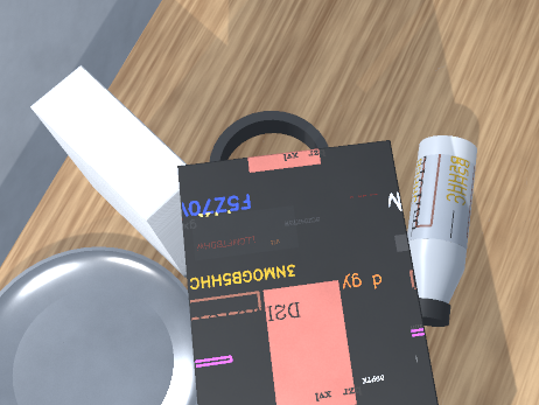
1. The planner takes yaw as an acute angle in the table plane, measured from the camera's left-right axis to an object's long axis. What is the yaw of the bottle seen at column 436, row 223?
79°
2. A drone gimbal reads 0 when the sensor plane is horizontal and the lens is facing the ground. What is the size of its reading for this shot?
20°
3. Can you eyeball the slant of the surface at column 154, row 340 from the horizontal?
0°
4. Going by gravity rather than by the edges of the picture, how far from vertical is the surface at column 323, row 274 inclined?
90°
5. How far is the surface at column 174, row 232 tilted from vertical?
0°
